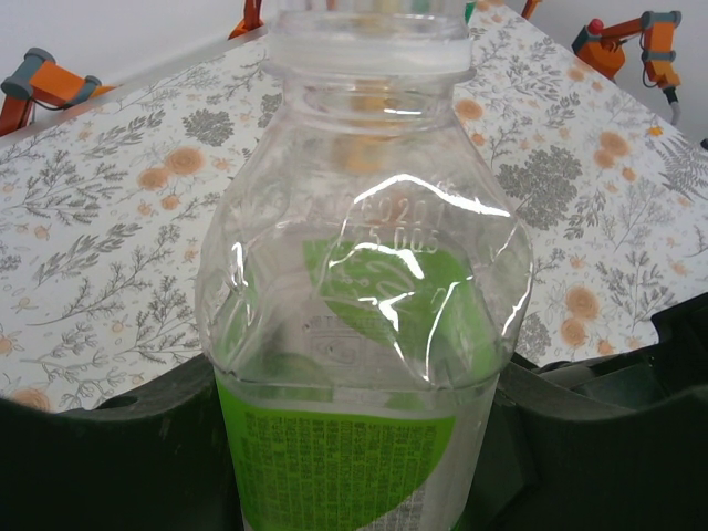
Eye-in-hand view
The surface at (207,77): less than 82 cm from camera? yep
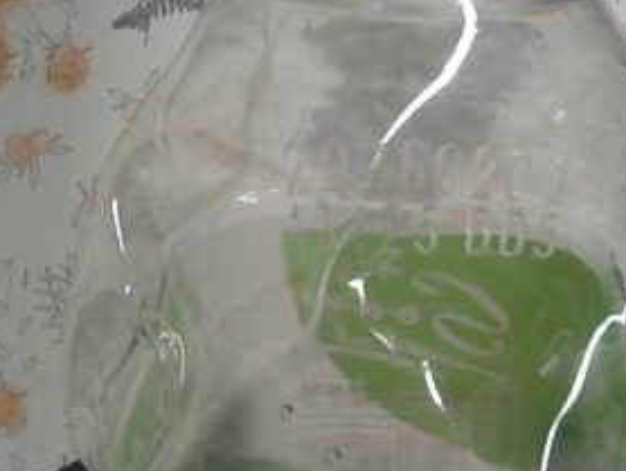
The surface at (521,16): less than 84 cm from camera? yep
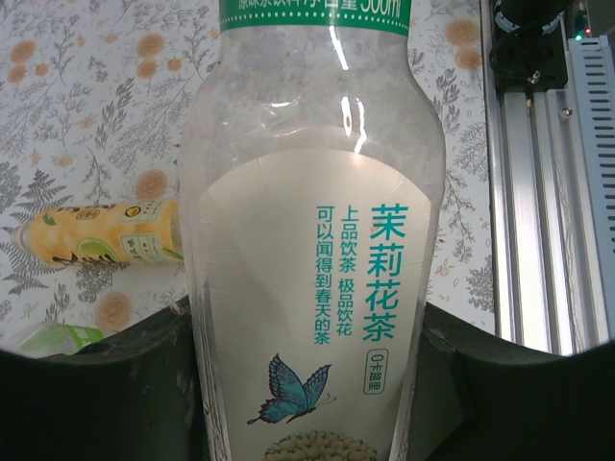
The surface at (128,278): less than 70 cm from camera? yep
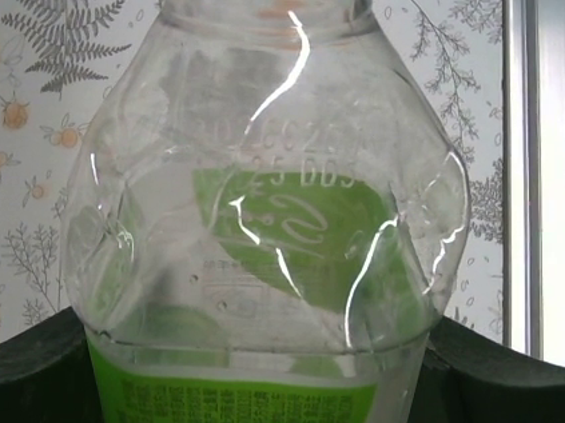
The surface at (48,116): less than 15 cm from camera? nope
